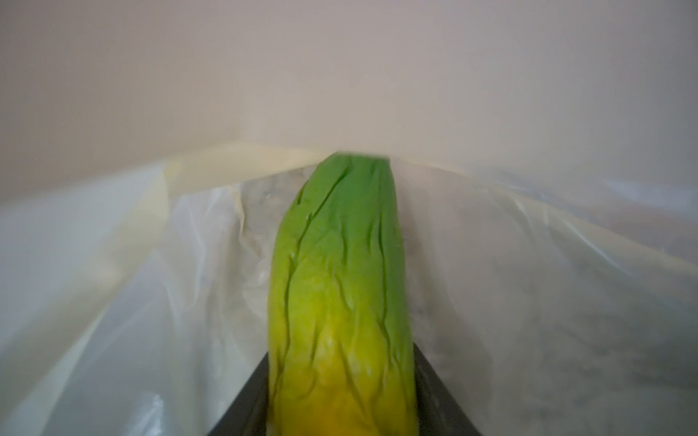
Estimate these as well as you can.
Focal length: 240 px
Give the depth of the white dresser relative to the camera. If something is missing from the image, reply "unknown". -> unknown
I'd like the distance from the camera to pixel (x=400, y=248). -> Roughly 3.1 inches
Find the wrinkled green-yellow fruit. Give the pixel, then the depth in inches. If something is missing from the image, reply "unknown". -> (x=336, y=271), 2.8 inches
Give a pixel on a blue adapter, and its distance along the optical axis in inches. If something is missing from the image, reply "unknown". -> unknown
